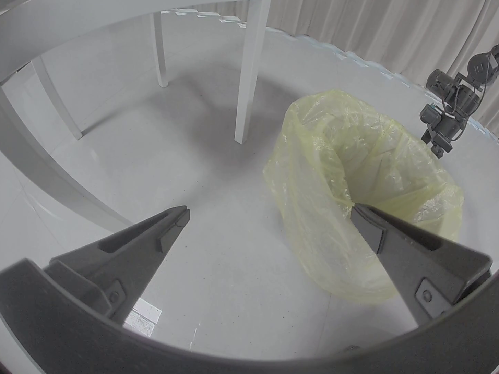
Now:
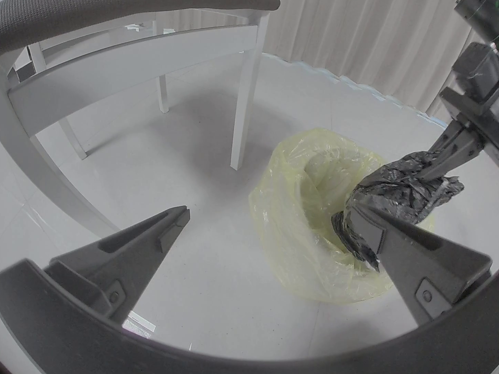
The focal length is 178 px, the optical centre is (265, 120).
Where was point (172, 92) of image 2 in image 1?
[172, 67]
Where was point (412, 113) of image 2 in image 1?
[420, 92]
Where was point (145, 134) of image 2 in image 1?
[143, 110]
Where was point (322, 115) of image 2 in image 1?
[330, 89]
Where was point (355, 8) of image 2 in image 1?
out of view
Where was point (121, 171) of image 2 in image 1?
[118, 150]
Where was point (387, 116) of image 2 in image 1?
[396, 93]
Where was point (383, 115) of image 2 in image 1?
[392, 91]
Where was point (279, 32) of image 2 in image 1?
[283, 6]
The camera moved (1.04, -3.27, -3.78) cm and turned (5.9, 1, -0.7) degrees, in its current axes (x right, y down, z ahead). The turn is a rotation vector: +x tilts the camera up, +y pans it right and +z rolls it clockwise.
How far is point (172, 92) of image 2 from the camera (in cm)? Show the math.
In image 1: (172, 67)
Lens distortion: too large to triangulate
Depth ≈ 74.2 cm
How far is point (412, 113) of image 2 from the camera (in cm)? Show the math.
In image 1: (420, 92)
Lens distortion: too large to triangulate
Depth ≈ 116.4 cm
